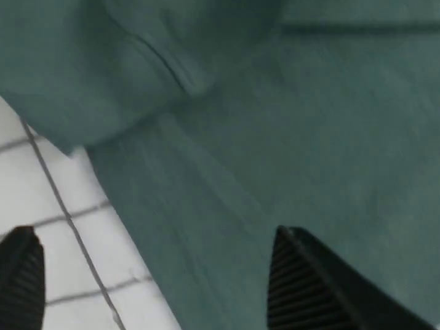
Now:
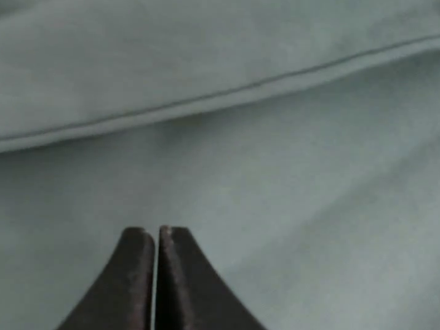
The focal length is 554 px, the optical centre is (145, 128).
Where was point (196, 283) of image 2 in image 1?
on the gripper
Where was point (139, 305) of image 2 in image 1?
on the gripper
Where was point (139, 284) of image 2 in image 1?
on the gripper
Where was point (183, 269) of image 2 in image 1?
on the gripper
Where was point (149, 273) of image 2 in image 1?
on the gripper
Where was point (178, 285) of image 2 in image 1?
on the gripper
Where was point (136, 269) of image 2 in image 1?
on the gripper
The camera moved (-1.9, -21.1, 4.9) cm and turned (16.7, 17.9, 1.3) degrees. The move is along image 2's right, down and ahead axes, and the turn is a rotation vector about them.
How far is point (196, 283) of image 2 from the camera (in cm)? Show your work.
Same point in image 1: it moves with the camera, so can't triangulate
Estimated depth: about 9.0 cm
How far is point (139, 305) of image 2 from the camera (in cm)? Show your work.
Same point in image 1: it moves with the camera, so can't triangulate
Estimated depth: about 8.4 cm
